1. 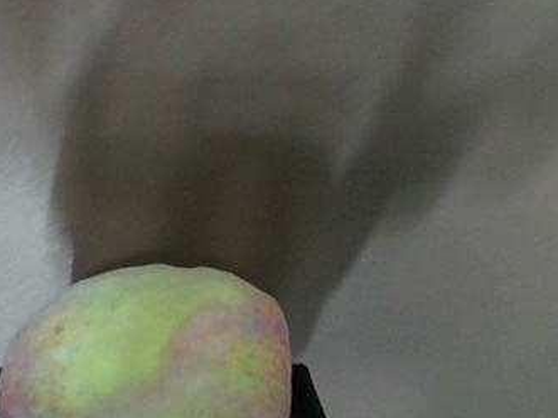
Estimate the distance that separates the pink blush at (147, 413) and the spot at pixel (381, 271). ~7.5 cm
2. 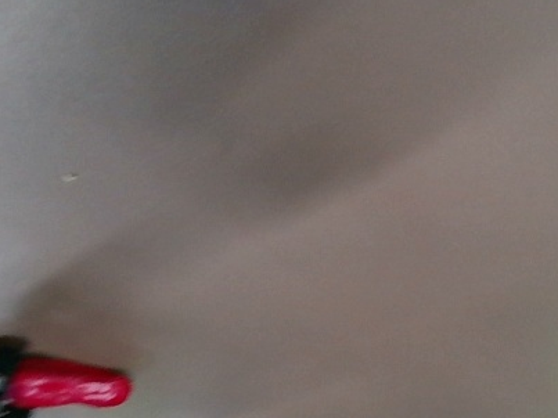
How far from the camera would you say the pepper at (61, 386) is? ~44.1 cm
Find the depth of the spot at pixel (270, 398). ~49.2 cm
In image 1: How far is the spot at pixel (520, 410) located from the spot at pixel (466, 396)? ~1.7 cm
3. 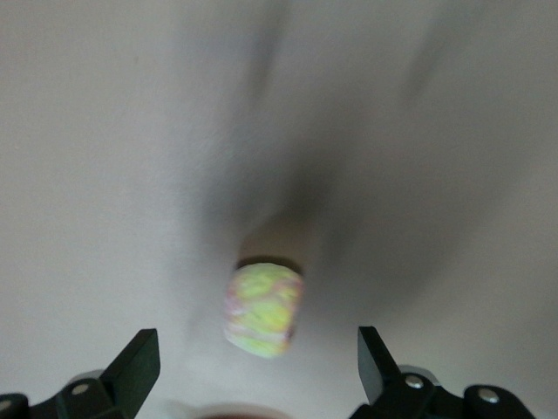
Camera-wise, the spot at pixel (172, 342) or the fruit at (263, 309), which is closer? the fruit at (263, 309)
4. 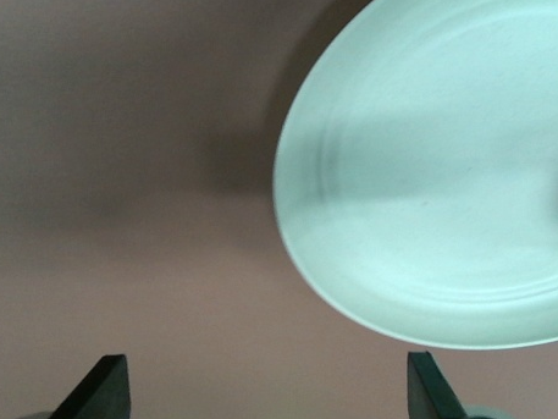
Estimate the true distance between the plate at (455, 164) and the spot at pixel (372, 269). ~7.6 cm
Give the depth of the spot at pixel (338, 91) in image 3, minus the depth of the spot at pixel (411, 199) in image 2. -10.6 cm
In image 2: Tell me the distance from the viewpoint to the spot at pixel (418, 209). ~31.2 cm
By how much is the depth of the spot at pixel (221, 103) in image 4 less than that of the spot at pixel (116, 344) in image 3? 14.5 cm
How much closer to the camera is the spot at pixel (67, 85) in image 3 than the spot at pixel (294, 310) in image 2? 18.7 cm
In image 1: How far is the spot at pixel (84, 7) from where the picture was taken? ~12.9 cm
